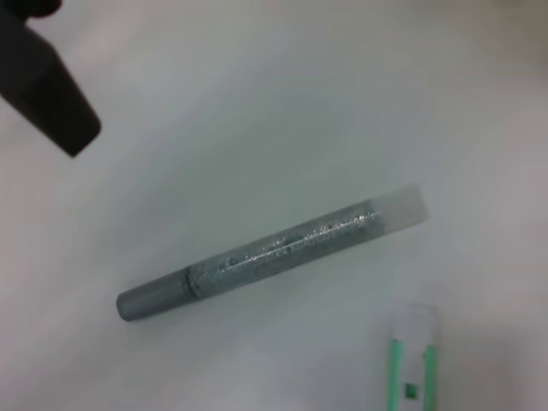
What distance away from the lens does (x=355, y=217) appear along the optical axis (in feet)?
0.66

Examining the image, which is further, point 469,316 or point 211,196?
point 211,196

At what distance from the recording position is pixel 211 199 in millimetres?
228

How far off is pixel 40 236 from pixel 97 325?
52mm

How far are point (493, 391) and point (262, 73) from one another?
0.528 ft

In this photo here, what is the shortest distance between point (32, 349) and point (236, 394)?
95 millimetres

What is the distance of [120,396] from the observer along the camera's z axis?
215 millimetres

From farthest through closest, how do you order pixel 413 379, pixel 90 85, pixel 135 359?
pixel 90 85 → pixel 135 359 → pixel 413 379

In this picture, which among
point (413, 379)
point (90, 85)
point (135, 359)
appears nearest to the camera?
point (413, 379)

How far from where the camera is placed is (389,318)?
0.653ft

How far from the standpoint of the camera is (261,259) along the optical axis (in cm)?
20.6

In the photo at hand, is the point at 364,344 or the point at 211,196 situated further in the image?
the point at 211,196

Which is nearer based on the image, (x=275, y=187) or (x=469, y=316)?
(x=469, y=316)

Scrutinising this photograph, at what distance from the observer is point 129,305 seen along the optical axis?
0.703ft

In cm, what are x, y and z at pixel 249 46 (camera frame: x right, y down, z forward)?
(-1.4, -7.5, 24.4)

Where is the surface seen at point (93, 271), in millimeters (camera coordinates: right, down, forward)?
(-83, 29, 232)

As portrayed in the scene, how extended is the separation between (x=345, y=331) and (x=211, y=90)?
124mm

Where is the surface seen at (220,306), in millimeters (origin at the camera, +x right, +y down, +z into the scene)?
(-25, 41, 215)

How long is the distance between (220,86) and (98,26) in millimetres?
79

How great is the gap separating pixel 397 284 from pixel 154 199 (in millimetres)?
112

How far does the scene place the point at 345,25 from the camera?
0.773 ft

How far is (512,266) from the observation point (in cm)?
19.4

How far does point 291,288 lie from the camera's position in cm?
21.0
